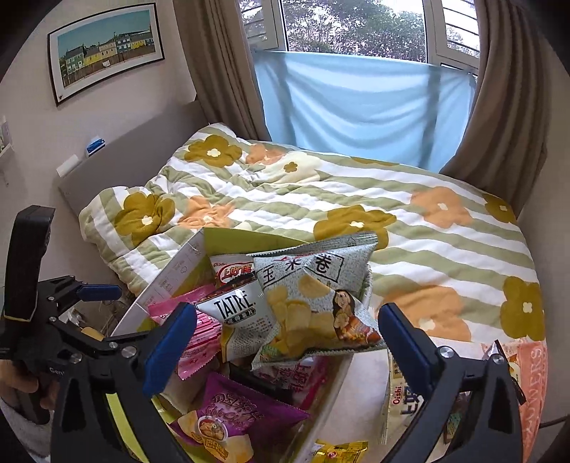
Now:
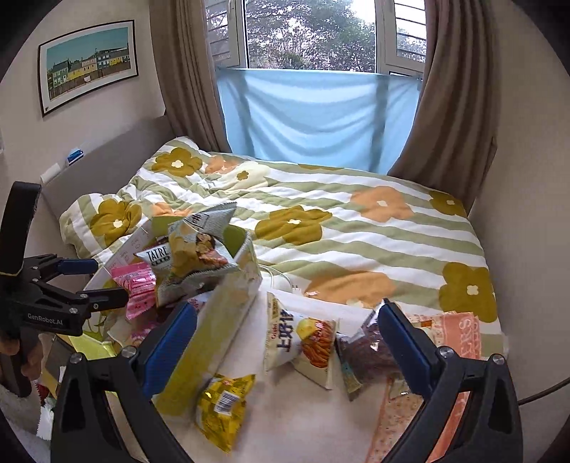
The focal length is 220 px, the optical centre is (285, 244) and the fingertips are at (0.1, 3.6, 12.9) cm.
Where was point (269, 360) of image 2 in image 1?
[390, 428]
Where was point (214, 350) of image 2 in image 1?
[319, 418]
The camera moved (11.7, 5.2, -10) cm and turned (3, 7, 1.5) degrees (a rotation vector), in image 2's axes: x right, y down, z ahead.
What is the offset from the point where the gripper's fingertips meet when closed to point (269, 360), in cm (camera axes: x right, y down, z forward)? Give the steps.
Same point in image 1: (390, 428)
Lens distortion: too large to triangulate
Depth ~ 25.2 cm
Right of the camera ~ -2.0 cm
Down from the camera ~ 14.8 cm
Offset = (right, down, depth) - fingertips = (-2.0, 14.8, 25.2) - (0.1, 3.6, 12.9) = (-2.1, 11.2, 12.3) cm
If I closed now, would that point be between the fingertips? no
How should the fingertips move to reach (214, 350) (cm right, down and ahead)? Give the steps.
Same point in image 1: (319, 418)
Lens distortion: too large to triangulate
Depth ~ 26.3 cm
Right of the camera ~ -9.6 cm
Down from the camera ~ 14.5 cm
Offset = (right, down, depth) - fingertips = (-9.6, 14.5, 26.3) - (0.1, 3.6, 12.9) = (-9.7, 10.9, 13.4) cm
If I closed now, would that point be between the fingertips? no
